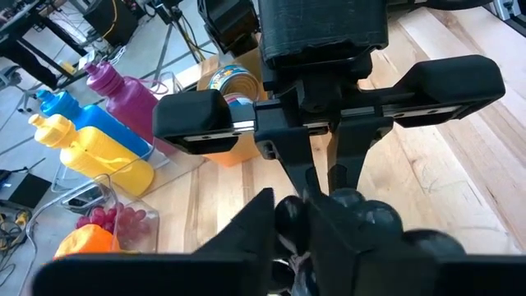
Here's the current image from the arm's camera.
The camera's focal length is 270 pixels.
**Tell me the end-effector-frame translation to the topmost grapes at (292,218).**
0.0 inches right; 0.1 inches down; 0.4 inches back

